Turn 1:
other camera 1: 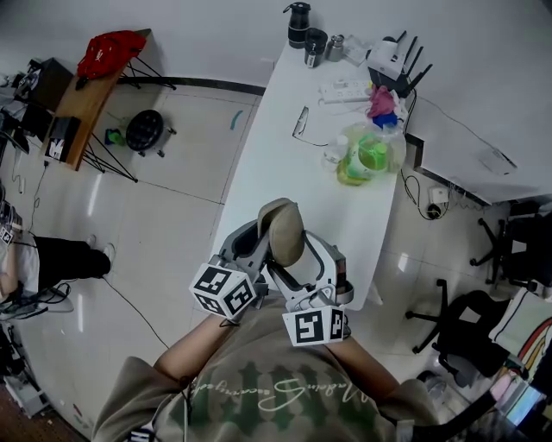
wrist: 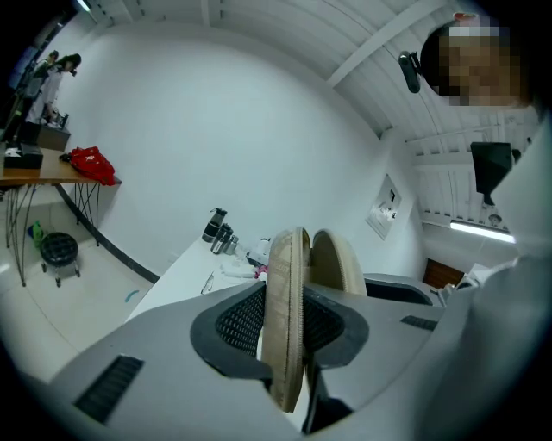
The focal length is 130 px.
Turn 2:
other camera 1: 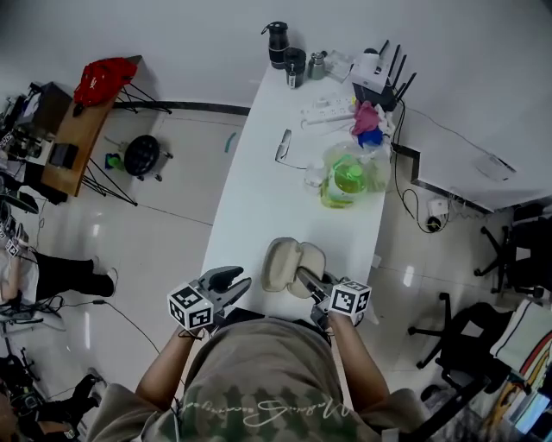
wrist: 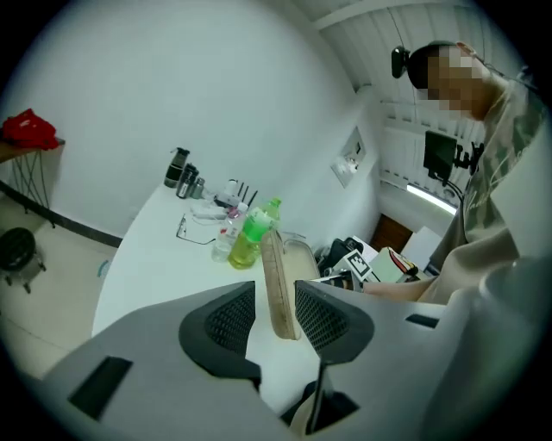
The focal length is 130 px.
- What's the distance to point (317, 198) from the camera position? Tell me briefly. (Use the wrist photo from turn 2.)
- The depth is 135.2 centimeters.
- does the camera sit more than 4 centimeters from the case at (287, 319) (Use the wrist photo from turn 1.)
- yes
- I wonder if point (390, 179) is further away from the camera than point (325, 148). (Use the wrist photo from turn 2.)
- yes
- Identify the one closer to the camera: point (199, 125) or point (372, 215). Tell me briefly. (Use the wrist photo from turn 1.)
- Should be point (199, 125).
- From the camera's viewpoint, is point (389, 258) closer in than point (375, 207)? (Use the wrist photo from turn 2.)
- yes
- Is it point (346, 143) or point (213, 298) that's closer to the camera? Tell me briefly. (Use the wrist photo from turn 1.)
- That's point (213, 298).
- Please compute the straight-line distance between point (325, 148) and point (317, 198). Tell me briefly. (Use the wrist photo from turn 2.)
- They're about 53.7 centimeters apart.
